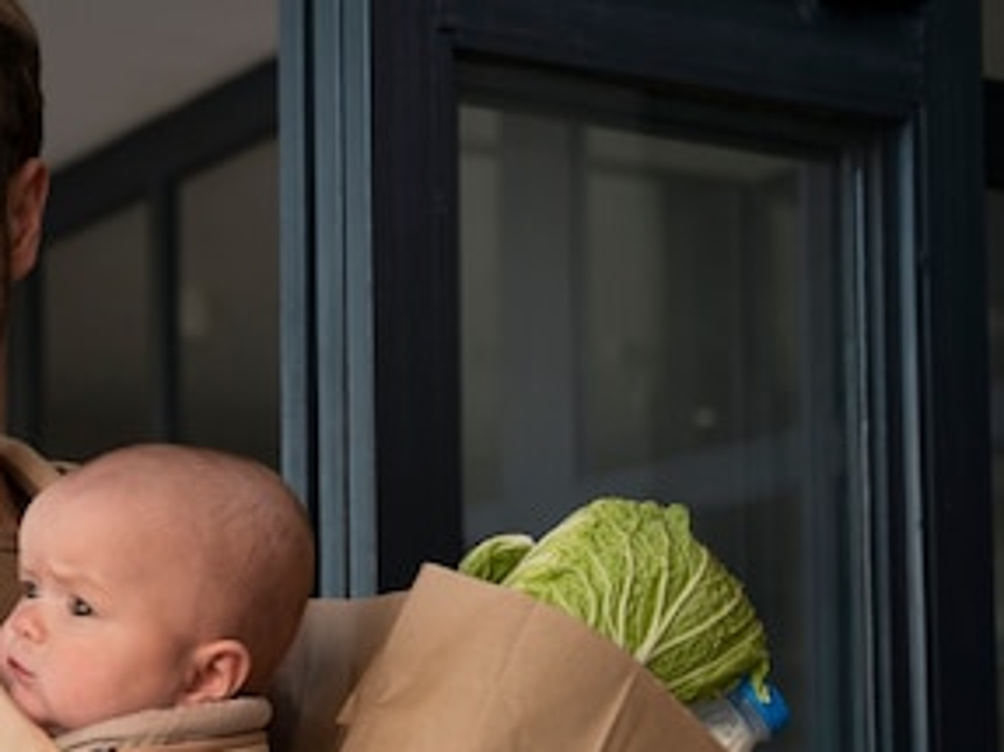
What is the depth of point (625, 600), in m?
1.23
